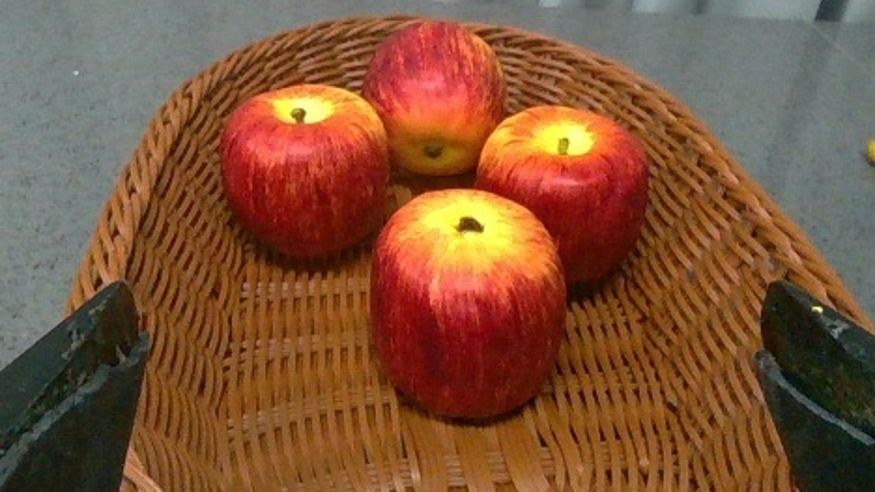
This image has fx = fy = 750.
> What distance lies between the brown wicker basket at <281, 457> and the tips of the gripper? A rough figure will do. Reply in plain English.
16 centimeters.
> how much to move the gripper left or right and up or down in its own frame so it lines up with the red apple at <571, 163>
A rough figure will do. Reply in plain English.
In gripper coordinates, pointing the fingers straight at the red apple at <571, 163> calls for a shift of 7 centimeters to the right and 8 centimeters down.
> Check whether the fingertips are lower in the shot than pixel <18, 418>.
No.
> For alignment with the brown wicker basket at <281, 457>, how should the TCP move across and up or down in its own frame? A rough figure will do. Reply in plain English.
The gripper should go 4 centimeters to the left and 14 centimeters down.
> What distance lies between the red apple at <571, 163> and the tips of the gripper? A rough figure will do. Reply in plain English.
19 centimeters.
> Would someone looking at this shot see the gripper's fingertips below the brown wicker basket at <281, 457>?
No.
